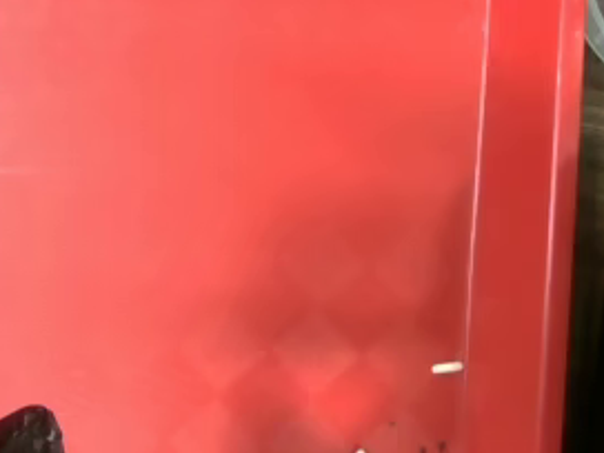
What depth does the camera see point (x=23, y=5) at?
about 0.142 meters
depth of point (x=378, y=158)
about 0.142 meters
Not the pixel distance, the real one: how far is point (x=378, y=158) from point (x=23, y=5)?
about 0.073 meters
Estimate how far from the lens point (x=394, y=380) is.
about 0.142 meters
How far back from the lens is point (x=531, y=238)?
about 0.129 meters
